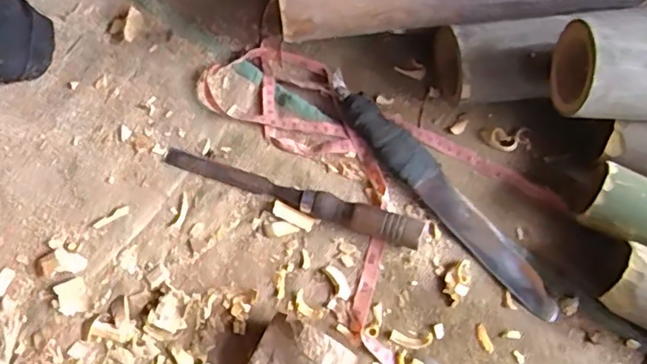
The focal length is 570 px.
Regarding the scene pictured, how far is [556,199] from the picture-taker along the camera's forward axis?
498 millimetres

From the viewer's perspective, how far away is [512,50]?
479 millimetres

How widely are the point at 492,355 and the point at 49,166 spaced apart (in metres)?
0.418

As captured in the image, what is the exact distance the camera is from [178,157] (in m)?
0.522

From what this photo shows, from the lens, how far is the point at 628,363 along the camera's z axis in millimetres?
452

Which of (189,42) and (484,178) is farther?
(189,42)

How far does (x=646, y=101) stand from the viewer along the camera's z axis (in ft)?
1.361

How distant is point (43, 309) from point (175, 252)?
0.113 meters

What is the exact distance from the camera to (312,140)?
1.727ft

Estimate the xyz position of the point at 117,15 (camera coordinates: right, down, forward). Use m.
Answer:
(-0.207, -0.167, 0.573)

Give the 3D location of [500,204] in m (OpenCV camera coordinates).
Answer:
(0.156, 0.019, 0.503)

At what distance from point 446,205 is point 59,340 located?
0.338 metres

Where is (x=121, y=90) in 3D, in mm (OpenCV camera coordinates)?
(-194, -88, 546)

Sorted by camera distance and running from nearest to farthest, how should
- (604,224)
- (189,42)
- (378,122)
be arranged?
(604,224) < (378,122) < (189,42)

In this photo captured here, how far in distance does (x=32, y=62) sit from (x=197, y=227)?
0.229 meters

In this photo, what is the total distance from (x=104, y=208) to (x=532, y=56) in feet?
1.283

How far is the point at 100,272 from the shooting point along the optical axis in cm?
48.1

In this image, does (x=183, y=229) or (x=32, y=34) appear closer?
(x=183, y=229)

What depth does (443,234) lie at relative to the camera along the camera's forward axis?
0.494 metres

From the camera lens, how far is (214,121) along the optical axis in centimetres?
53.4

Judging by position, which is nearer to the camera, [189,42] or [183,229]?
[183,229]

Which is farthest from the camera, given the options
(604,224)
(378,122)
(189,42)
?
(189,42)

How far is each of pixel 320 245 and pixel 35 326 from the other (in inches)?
9.46
